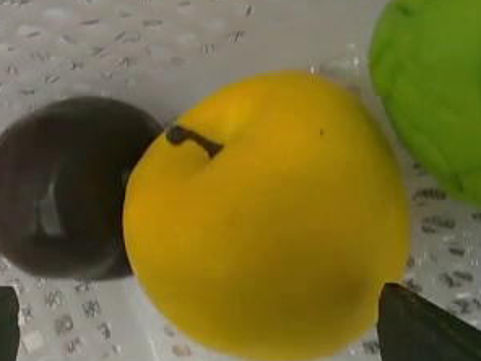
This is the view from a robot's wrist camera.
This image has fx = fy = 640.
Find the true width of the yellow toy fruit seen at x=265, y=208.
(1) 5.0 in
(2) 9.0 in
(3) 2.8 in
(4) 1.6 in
(3)
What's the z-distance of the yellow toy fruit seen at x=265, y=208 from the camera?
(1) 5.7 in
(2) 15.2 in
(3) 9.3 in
(1)
